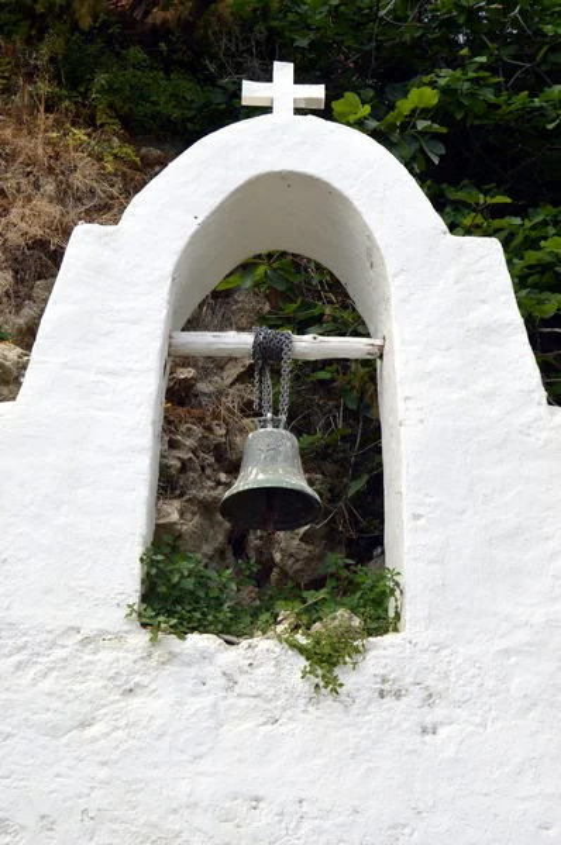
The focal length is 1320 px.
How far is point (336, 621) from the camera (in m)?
4.793
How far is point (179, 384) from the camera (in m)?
8.027
